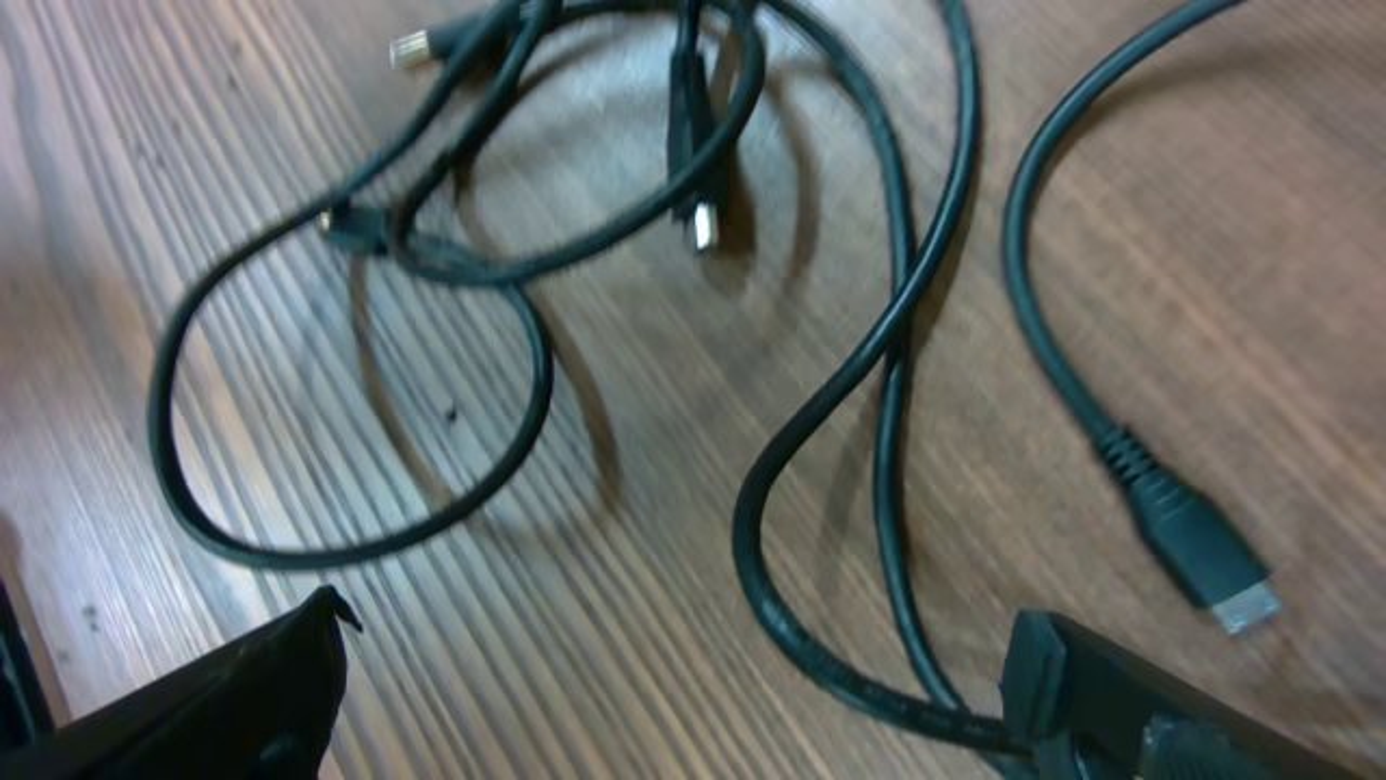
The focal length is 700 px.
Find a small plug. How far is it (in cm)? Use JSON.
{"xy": [1209, 562], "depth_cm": 13.8}
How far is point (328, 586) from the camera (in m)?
0.216
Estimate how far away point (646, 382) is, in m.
0.190
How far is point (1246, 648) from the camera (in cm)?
14.2
